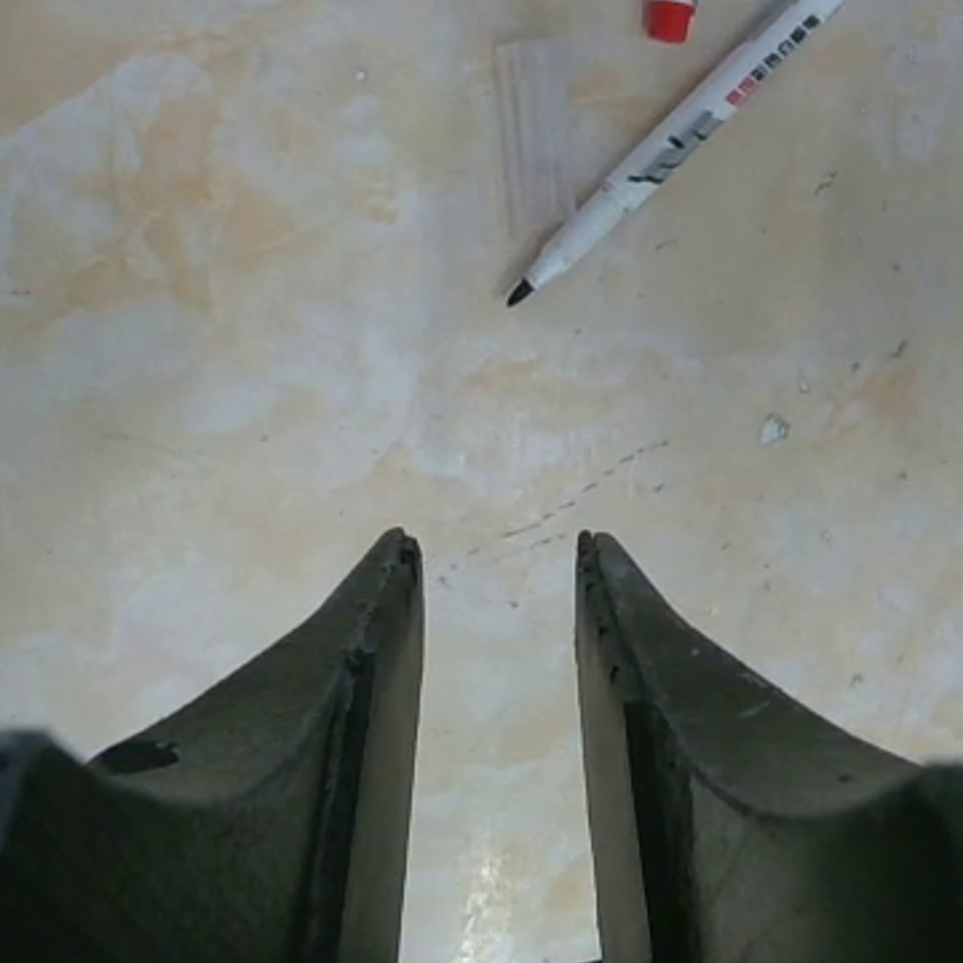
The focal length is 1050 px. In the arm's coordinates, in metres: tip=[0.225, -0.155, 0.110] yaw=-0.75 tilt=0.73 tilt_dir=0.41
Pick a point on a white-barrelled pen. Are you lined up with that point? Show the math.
White-barrelled pen: pixel (710, 105)
Going straight down, the gripper lands at: (364, 423)
Gap right in the picture ≈ 0.082 m
Gap up in the picture ≈ 0.071 m
Picture right, in the arm's axes = (cos(yaw), sin(yaw)) = (cos(-0.75), sin(-0.75)) = (0.732, -0.682)
Picture up, in the arm's axes = (-sin(yaw), cos(yaw)) = (0.682, 0.732)
Move = gap right × picture right + gap up × picture up = 0.082 × (0.732, -0.682) + 0.071 × (0.682, 0.732) = (0.108, -0.004) m
Target = tip + move = (0.225, -0.155) + (0.108, -0.004) = (0.333, -0.159) m
Length of the move = √(0.108² + (-0.004)²) = 0.108 m
Lined up (within 0.02 m)? 0.108 ≥ 0.02, so no
